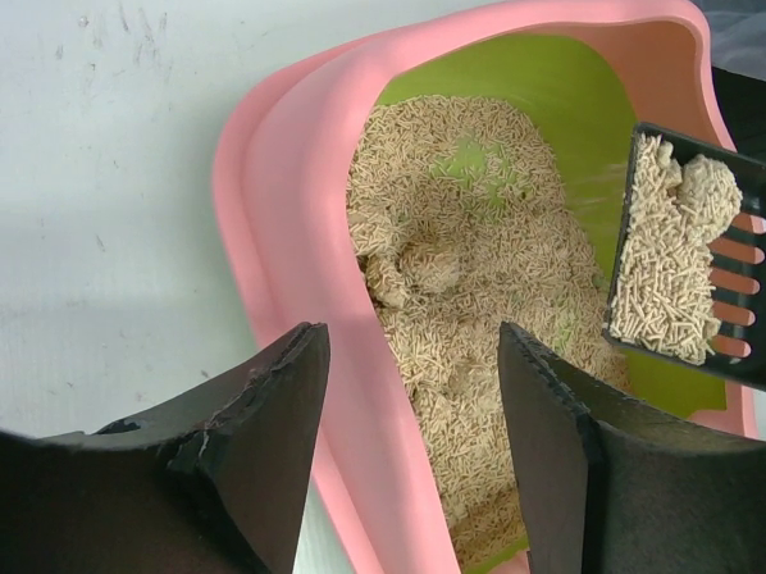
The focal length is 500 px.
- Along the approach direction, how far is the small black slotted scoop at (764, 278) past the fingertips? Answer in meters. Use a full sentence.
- In the gripper's forward direction, the gap from the tips to the small black slotted scoop at (764, 278) measures 0.068 meters.
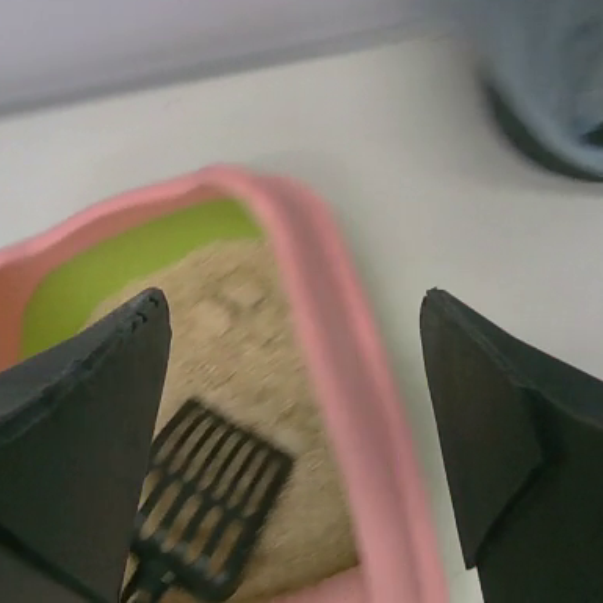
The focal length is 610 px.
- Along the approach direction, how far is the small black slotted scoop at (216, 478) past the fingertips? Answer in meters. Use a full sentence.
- In the gripper's forward direction, the gap from the tips to the small black slotted scoop at (216, 478) measures 0.052 meters.
